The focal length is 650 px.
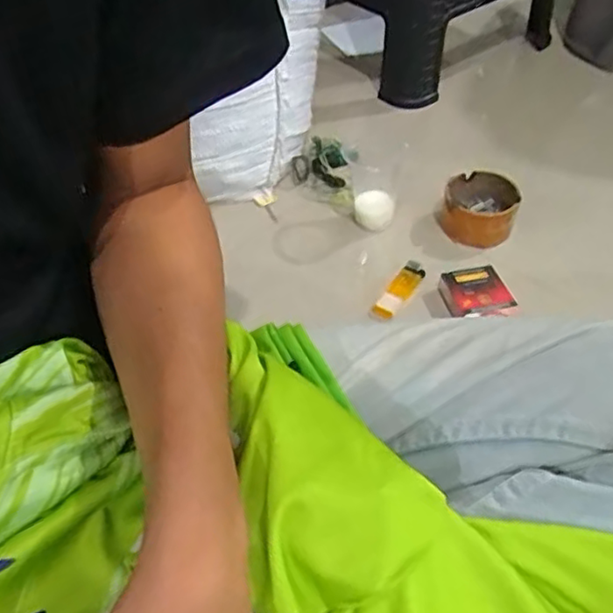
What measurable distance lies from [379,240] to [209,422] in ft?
1.53

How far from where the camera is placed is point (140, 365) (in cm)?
32.0

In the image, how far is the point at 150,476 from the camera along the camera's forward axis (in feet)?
0.90

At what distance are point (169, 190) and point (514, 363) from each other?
8.55 inches

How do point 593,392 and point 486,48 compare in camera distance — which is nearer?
point 593,392

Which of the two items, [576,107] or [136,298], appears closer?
[136,298]

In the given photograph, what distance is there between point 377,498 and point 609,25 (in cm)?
93.1

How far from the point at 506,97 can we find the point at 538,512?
3.113ft

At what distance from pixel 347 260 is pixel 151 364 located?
0.44 meters

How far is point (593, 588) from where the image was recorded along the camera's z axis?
1.043 ft

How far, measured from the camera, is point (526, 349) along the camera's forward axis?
36.9 cm

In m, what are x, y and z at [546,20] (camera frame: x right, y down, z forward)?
(0.375, -0.445, 1.007)

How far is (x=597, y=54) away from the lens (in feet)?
3.24

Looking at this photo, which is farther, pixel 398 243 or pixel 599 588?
pixel 398 243

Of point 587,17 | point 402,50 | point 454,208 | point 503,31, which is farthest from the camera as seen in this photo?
point 503,31

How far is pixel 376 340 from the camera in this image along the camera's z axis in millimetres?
412

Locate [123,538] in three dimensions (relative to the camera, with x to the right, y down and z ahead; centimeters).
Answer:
(-9.1, 11.6, 32.2)

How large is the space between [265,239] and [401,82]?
316 mm

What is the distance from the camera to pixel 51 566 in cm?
30.8

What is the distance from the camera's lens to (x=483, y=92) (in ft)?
3.80

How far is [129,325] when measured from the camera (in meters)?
0.33

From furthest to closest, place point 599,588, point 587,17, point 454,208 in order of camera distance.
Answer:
point 587,17 > point 454,208 > point 599,588

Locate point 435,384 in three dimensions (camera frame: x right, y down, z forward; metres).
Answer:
(0.074, 0.044, 0.369)
